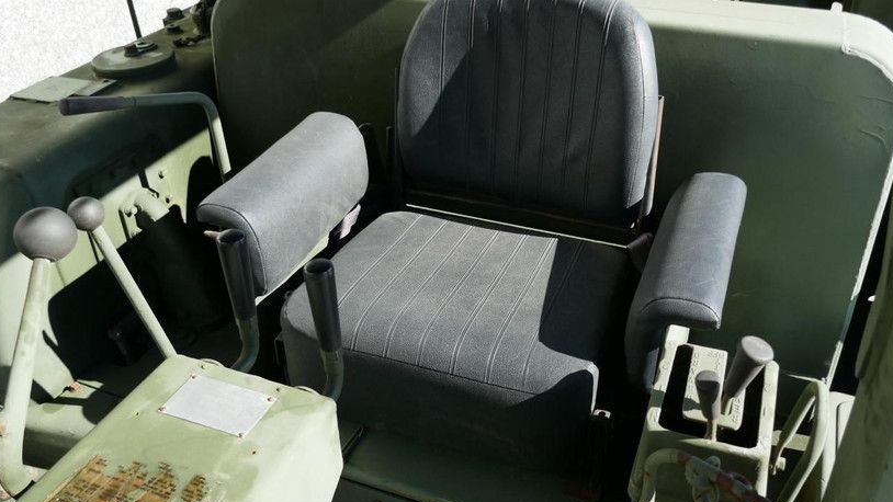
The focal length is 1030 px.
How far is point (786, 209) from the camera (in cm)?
173.3
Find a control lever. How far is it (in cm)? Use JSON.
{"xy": [13, 415], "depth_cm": 115.3}
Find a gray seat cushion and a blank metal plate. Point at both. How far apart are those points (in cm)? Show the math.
Gray seat cushion: pixel (467, 333), depth ≈ 153.3 cm
Blank metal plate: pixel (218, 406), depth ≈ 113.3 cm
Gap across the image ≈ 27.9 cm
Depth gap = 153.3 - 113.3 = 40.0 cm
Straight-line distance = √(gap across the image² + depth gap²) = √(27.9² + 40.0²) = 48.8 cm
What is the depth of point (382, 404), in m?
1.601
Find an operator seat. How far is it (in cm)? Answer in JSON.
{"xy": [486, 278], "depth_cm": 166.6}
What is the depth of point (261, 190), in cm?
166.8
